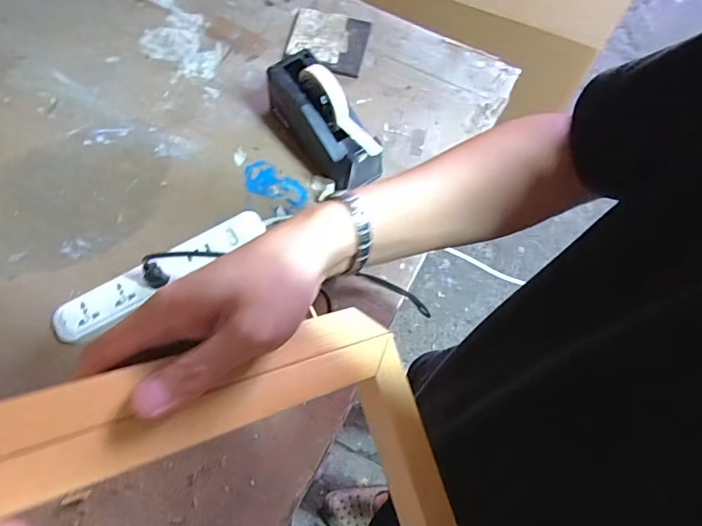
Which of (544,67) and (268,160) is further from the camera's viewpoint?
(544,67)

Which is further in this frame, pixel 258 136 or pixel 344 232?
pixel 258 136

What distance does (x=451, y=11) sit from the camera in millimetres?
1485

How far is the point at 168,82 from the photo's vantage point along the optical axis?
775 mm

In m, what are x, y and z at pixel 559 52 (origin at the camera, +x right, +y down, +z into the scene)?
(0.666, -0.674, 1.543)

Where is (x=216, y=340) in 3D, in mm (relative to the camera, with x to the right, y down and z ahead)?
(-65, 38, 229)

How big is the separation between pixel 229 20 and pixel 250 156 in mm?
280

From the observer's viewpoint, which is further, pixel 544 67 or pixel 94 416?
pixel 544 67

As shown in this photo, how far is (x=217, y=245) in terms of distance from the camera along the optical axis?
64.1 centimetres

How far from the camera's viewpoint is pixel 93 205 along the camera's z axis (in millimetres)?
695

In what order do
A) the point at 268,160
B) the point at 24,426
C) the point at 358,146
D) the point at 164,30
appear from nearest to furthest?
the point at 24,426, the point at 358,146, the point at 268,160, the point at 164,30

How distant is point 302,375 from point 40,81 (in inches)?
30.24

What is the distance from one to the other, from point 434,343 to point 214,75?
97.6 cm

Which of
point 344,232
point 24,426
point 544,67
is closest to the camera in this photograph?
point 24,426

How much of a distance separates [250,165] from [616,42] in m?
1.770

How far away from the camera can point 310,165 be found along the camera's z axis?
72.6cm

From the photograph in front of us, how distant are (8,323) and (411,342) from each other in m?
1.040

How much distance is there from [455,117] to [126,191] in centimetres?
52.8

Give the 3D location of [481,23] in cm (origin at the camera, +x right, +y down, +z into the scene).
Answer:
(41.1, -75.9, 151.6)

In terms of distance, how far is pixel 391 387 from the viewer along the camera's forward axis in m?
0.300

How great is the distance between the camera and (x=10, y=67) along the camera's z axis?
2.507ft

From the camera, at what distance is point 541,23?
1.482 metres

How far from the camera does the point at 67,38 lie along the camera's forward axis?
795 millimetres
